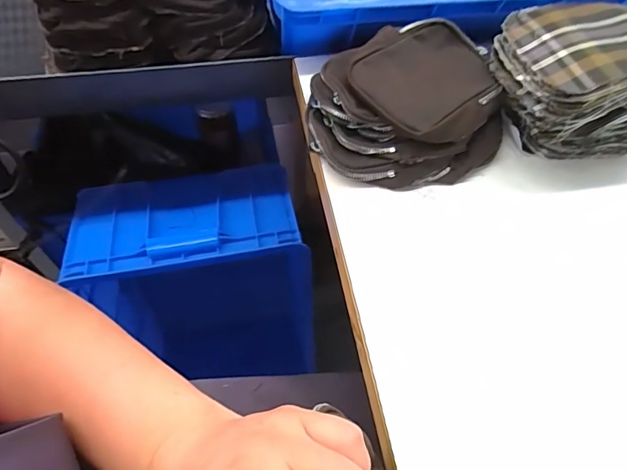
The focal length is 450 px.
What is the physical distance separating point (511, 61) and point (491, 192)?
12.4 cm

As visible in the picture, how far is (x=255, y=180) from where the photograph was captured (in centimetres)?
76.1

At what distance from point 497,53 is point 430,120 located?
107 mm

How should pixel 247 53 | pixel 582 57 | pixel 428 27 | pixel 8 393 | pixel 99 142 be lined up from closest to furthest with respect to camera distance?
pixel 8 393 < pixel 582 57 < pixel 428 27 < pixel 247 53 < pixel 99 142

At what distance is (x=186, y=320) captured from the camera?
0.711 meters

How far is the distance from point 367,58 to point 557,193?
0.231m

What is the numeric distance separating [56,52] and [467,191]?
18.96 inches

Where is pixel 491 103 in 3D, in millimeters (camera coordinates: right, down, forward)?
(170, -126, 428)

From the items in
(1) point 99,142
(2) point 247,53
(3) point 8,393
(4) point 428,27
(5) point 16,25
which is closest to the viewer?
(3) point 8,393

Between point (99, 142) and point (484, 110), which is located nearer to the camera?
point (484, 110)

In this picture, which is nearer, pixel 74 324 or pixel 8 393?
pixel 8 393

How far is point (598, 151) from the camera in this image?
0.449 metres

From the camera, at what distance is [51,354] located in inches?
10.90

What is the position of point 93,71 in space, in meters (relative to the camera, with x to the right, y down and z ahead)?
(-0.253, -0.188, 0.532)

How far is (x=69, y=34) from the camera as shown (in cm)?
51.3

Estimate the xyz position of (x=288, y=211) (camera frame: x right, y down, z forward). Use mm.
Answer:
(-40, -37, 726)

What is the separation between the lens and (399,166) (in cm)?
42.1

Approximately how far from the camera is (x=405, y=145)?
0.424m

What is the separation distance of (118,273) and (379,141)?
0.415 meters

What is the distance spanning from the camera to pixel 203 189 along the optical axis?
75.8 centimetres

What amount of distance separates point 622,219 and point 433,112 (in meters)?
0.218

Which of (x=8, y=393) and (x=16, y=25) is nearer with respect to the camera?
(x=8, y=393)

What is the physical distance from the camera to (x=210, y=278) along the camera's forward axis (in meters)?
0.679
